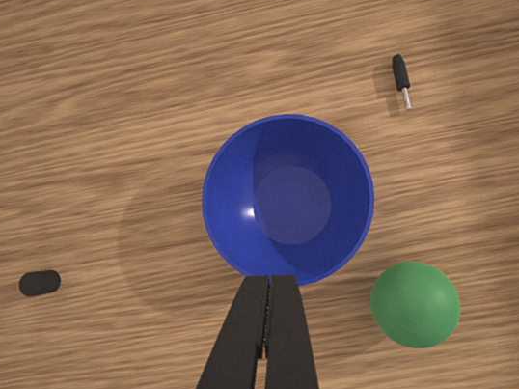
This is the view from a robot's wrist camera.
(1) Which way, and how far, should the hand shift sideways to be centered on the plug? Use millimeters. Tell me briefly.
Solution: Around 91 millimeters right.
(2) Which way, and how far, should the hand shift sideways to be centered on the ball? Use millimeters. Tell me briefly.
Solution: Around 80 millimeters right.
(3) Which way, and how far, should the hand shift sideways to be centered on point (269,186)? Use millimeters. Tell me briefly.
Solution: Around 12 millimeters left.
